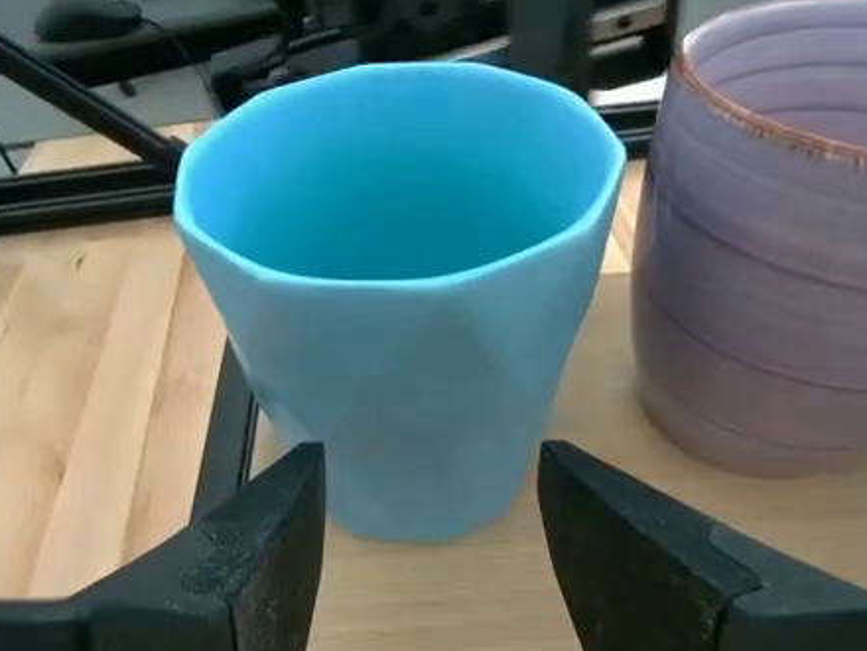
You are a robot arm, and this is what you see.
**Supposing the image were spun a quarter turn four times, would the ribbed purple mug located at <824, 251> lie to the right or left of the blue mug located at <395, 194>?**
Right.

**A person facing toward the camera: which side of the ribbed purple mug located at <824, 251> is the blue mug located at <395, 194> on for them, left or right?**
Right.

